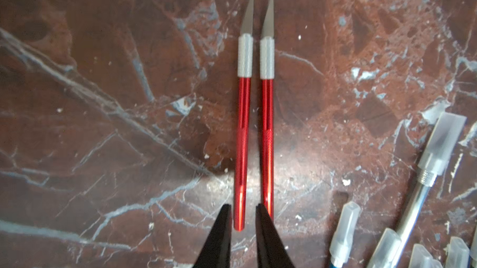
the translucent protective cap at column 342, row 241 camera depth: 126 mm.
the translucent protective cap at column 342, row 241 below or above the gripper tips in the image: Below.
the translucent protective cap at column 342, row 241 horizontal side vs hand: Right.
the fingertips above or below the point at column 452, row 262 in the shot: Above.
